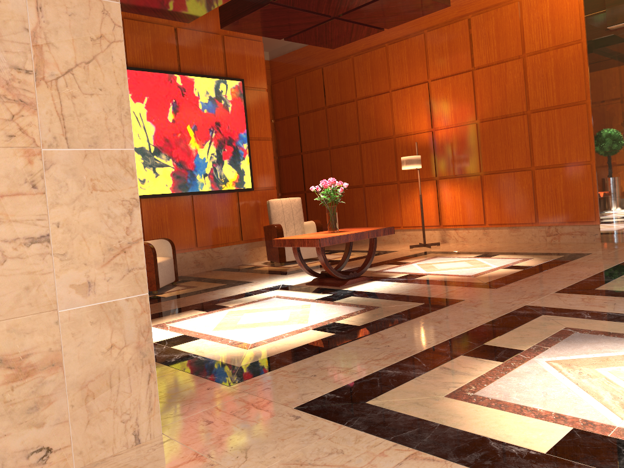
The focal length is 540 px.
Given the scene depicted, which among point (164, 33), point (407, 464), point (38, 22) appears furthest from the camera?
point (164, 33)

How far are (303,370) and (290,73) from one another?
9.16 metres

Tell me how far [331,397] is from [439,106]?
23.0 feet

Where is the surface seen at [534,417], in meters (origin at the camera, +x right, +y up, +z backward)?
(0.87, -0.80, -2.10)

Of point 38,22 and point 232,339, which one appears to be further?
point 232,339

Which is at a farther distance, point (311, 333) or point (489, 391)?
point (311, 333)

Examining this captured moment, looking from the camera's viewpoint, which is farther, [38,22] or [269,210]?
[269,210]

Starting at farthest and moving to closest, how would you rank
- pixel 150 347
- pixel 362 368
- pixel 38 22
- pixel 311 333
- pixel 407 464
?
pixel 311 333 > pixel 362 368 > pixel 150 347 > pixel 38 22 > pixel 407 464

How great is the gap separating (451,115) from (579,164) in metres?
2.11

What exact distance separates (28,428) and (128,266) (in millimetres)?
662

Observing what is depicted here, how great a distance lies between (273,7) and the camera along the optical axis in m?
6.55

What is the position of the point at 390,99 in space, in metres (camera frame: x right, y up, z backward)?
(1.38, 1.97, -9.43)

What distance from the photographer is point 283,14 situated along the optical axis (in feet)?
22.5

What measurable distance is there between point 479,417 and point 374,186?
784cm

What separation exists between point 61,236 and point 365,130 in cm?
825

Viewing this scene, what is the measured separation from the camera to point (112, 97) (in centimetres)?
216

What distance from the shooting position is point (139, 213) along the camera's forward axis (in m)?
2.22

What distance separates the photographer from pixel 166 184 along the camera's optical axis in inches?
292

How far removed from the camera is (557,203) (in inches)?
295

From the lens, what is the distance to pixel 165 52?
7.56 metres

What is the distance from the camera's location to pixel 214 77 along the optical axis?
8019mm

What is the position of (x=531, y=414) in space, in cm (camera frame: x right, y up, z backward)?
(87, -80, -214)

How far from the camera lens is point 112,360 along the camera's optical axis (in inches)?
83.4
